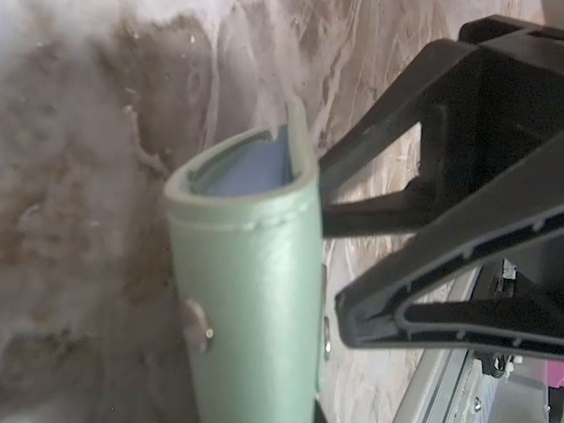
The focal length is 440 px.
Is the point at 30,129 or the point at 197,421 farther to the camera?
the point at 197,421

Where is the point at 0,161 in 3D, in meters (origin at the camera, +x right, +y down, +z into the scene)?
(-0.049, -0.008, 0.074)

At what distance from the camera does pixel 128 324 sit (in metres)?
0.10

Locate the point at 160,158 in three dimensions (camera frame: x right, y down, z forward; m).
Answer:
(-0.029, -0.012, 0.101)

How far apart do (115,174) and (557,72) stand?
0.11 metres

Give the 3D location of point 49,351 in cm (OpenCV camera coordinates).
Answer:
(-4.4, 2.5, 8.3)

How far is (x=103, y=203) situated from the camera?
0.09 metres

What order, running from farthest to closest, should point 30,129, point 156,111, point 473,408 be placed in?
point 473,408 > point 156,111 > point 30,129

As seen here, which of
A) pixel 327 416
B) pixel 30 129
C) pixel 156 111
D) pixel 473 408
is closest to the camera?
pixel 30 129

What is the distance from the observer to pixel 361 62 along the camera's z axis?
0.606ft

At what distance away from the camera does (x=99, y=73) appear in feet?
0.29

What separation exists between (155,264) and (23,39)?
51 millimetres

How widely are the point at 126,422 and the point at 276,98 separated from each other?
91 millimetres

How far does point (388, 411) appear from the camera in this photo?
22.5cm

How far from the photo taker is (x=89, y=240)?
0.09m

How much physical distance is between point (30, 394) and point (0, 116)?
0.155 feet

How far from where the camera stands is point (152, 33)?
9.7 centimetres

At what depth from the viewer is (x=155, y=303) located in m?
0.10

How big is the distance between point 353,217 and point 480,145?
0.05 m

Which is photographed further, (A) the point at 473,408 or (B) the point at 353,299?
(A) the point at 473,408

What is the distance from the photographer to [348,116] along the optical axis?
177mm

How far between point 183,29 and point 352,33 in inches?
3.66

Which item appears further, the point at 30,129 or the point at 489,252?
the point at 489,252
